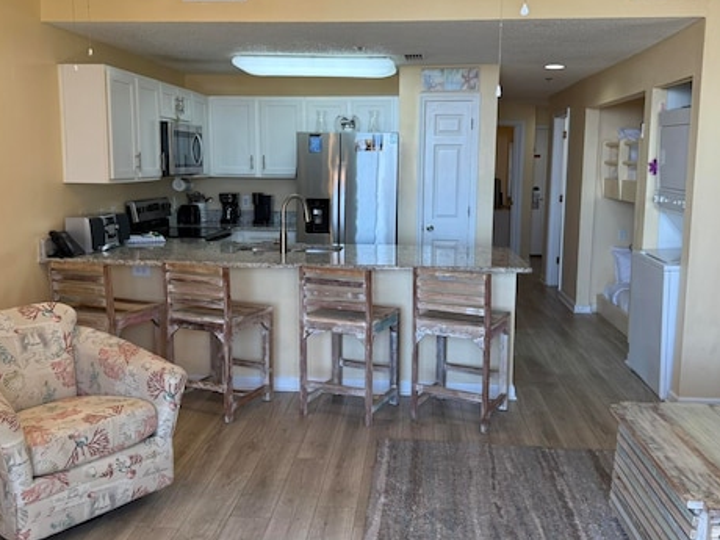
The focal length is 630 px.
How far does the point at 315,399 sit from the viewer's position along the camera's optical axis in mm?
4036

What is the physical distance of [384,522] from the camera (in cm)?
268

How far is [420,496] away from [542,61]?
3728 millimetres

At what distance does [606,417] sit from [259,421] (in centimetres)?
208

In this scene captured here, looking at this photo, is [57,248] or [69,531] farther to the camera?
[57,248]

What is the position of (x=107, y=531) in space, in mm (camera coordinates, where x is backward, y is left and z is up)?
(-2609, 1028, -1062)

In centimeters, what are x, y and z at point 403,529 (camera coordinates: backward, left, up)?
(-262, -18, -107)

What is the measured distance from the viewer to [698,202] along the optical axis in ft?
12.2

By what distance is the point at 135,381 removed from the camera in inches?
112

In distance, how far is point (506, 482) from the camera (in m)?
3.01

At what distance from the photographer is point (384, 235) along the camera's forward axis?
561 centimetres

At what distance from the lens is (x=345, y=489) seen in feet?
9.70

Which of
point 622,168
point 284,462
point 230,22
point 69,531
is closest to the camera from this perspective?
point 69,531

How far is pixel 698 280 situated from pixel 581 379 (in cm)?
110

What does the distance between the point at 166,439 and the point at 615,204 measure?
508 cm

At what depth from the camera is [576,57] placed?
4867 millimetres

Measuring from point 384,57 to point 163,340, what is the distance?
270 centimetres

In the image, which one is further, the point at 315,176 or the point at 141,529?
the point at 315,176

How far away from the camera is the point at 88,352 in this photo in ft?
9.90

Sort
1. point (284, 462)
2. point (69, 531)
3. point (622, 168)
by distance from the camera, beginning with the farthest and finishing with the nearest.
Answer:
1. point (622, 168)
2. point (284, 462)
3. point (69, 531)

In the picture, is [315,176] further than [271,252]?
Yes

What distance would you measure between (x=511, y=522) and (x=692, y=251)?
2098 mm

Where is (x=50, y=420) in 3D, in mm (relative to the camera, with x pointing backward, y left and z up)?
(-2567, 1241, -602)
